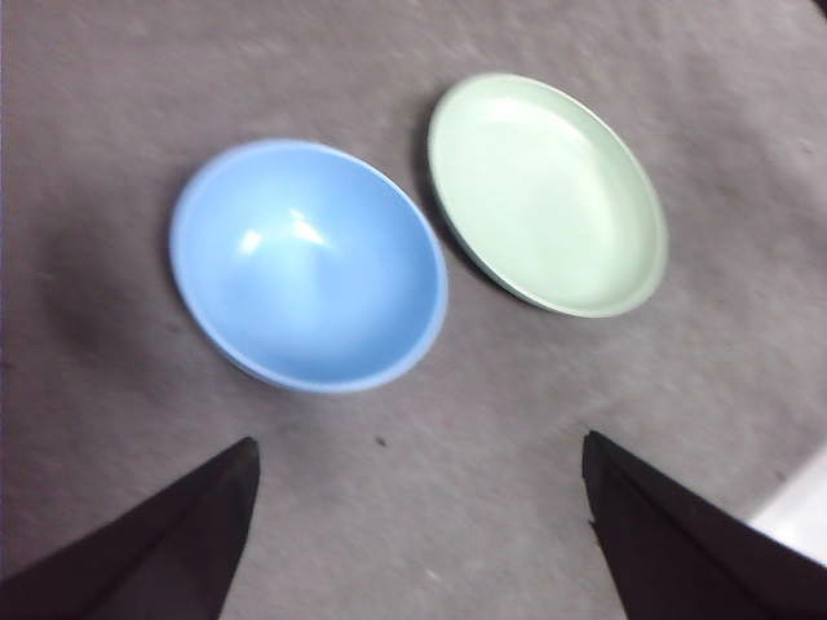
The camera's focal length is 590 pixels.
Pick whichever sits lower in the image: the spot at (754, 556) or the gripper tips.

the spot at (754, 556)

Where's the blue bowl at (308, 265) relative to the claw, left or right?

left

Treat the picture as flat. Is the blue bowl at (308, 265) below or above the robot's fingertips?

above

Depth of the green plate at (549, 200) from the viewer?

46.2 cm

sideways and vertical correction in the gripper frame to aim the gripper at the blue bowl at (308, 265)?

6.9 cm to the left, 2.5 cm down

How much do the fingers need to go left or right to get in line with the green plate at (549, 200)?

9.8 cm to the right

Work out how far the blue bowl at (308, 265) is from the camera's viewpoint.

34.6 cm

